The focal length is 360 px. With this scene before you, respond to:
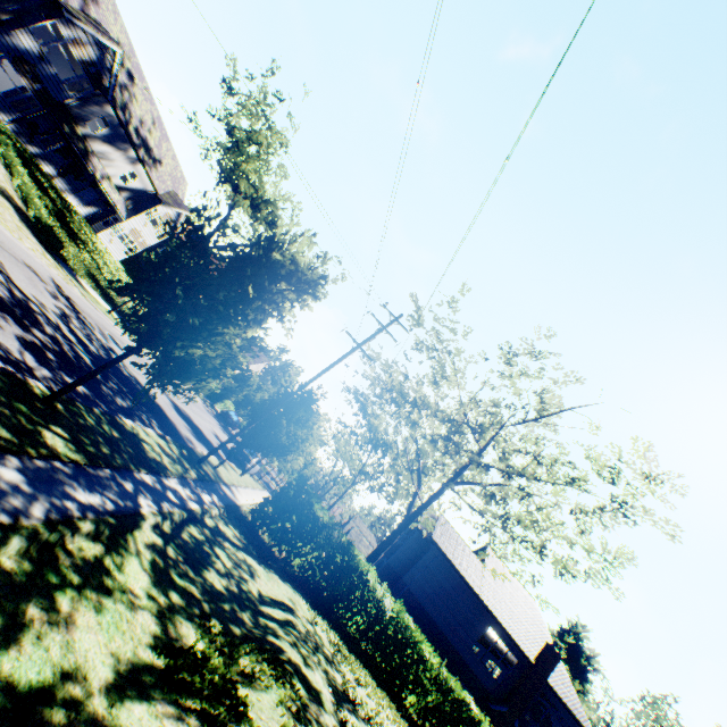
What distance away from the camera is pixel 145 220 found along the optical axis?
36.0 metres

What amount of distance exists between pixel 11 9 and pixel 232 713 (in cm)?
3502

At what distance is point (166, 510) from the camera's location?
8.88 m

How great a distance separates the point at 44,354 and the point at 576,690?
77.5m

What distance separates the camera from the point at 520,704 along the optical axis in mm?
23344

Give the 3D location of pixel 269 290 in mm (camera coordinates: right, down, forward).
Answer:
(-2059, -1610, 7988)

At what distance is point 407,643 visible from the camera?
15914 mm

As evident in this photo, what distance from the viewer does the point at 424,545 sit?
26.9 m

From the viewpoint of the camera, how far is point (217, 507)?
531 inches

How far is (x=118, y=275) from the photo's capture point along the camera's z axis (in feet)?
109

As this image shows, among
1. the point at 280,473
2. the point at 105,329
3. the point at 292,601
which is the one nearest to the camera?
the point at 292,601

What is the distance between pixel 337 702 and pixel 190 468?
878 cm

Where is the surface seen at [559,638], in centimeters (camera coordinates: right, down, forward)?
(3090, 4343, 5731)

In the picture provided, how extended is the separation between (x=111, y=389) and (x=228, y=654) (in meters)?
9.05

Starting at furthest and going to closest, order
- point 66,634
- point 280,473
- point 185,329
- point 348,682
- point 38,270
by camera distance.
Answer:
1. point 280,473
2. point 38,270
3. point 348,682
4. point 185,329
5. point 66,634

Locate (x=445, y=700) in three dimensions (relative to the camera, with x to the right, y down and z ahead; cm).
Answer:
(347, 1420, 1533)

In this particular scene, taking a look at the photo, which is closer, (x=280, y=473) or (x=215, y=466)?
(x=215, y=466)

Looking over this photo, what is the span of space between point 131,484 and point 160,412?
8.96 m

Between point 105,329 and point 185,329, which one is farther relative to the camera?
point 105,329

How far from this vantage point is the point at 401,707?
15273mm

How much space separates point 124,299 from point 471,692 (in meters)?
38.1

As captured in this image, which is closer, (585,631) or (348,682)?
(348,682)

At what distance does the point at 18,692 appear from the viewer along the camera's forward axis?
3254mm
